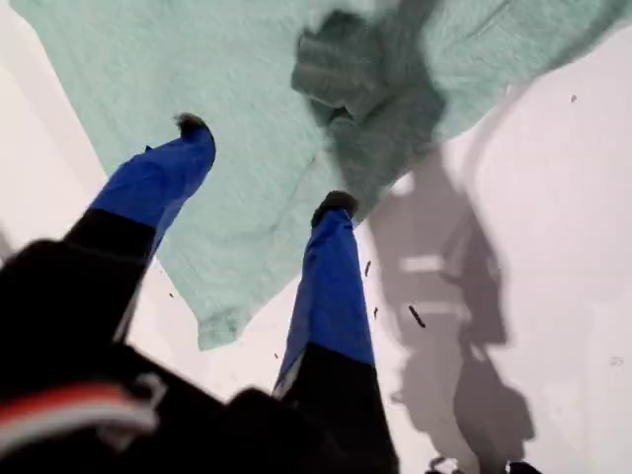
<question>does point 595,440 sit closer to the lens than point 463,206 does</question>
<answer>Nope</answer>
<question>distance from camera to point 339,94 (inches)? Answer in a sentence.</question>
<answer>The distance between the lens and point 339,94 is 8.5 inches.</answer>
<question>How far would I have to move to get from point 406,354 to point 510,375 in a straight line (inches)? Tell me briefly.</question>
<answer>Straight-line distance, point 406,354 to point 510,375: 2.2 inches.</answer>
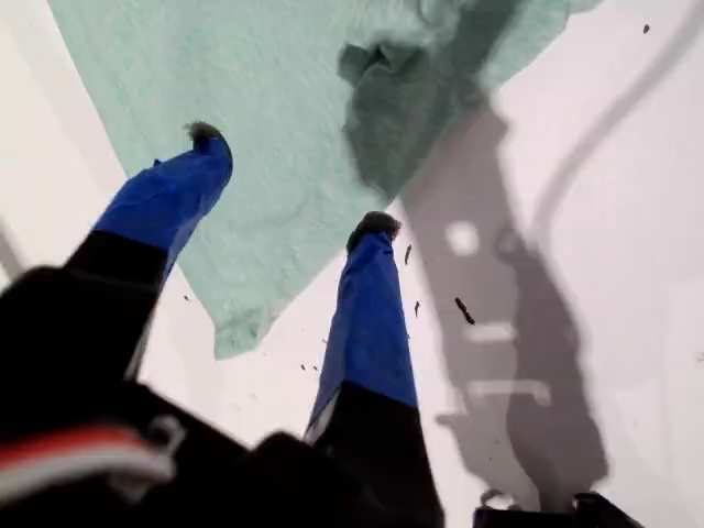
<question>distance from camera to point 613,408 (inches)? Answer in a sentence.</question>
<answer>The distance between the lens and point 613,408 is 9.5 inches.</answer>
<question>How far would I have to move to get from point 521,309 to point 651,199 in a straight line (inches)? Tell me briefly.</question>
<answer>Straight-line distance, point 521,309 to point 651,199: 2.7 inches.</answer>
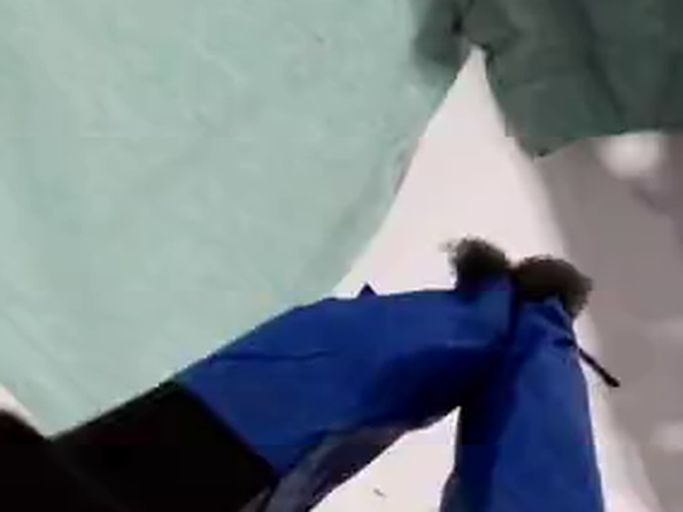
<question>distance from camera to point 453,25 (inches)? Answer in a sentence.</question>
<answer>The distance between the lens and point 453,25 is 10.4 inches.</answer>
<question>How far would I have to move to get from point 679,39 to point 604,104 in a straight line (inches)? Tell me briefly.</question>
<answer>Straight-line distance, point 679,39 to point 604,104: 0.8 inches.</answer>
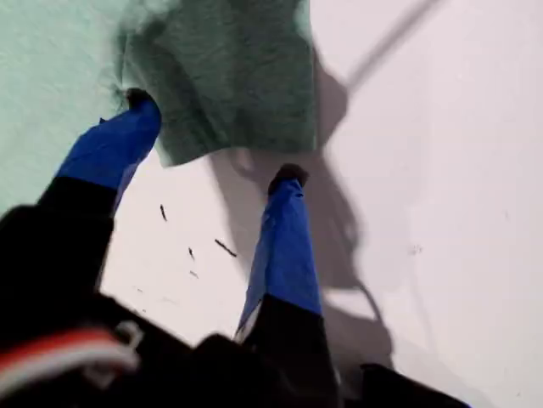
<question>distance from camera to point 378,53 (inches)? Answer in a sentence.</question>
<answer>The distance between the lens and point 378,53 is 5.4 inches.</answer>
